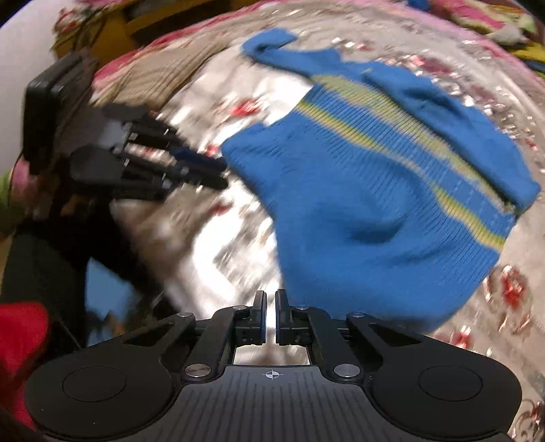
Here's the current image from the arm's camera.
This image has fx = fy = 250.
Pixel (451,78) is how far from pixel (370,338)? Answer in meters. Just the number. 0.589
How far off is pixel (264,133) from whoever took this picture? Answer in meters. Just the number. 0.310
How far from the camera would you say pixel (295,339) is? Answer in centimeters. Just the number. 9.4
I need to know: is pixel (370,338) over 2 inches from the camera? yes
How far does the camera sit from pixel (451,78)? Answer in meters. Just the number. 0.365
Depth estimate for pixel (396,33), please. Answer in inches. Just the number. 18.9
